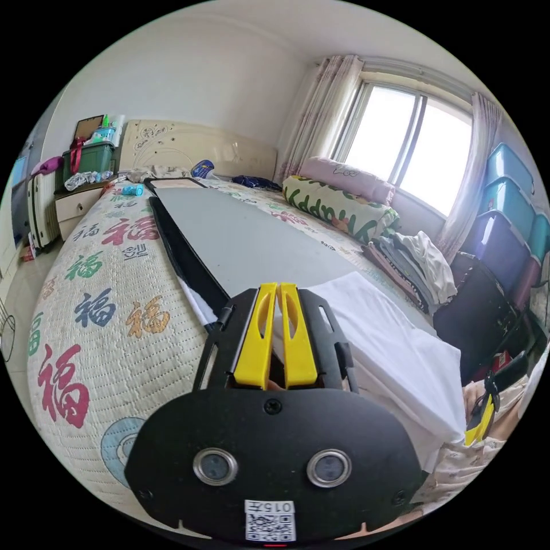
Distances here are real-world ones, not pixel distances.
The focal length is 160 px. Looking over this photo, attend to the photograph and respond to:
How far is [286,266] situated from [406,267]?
1.116 metres

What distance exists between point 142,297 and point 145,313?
0.066m

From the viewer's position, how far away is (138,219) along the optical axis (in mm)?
767

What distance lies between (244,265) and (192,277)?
0.216 metres

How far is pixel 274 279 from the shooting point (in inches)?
24.70

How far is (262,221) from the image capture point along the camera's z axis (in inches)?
46.61

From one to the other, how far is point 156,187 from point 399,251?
2825 millimetres

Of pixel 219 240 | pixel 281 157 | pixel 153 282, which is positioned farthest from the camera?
pixel 281 157

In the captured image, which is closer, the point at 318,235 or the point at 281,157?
the point at 318,235

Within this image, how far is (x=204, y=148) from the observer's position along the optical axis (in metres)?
2.579

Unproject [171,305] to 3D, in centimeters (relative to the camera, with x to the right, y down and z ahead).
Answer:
(-30.1, 7.1, 40.1)

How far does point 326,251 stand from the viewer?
3.501ft

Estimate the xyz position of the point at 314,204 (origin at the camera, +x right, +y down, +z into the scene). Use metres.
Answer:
(0.559, -1.125, 2.206)

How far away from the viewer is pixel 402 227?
230.6cm

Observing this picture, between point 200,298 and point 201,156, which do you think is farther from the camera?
point 201,156

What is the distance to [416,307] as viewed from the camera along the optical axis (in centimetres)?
95.2

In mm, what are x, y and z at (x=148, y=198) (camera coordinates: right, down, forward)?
(-1203, -773, 1112)

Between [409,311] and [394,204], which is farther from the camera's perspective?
[394,204]

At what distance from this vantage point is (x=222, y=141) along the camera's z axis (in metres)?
2.731

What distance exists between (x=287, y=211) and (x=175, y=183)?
1.750m

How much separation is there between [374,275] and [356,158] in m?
3.544

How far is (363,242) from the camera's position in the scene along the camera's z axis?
189.2cm

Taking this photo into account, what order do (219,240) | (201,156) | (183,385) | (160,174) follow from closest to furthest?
(183,385), (219,240), (160,174), (201,156)
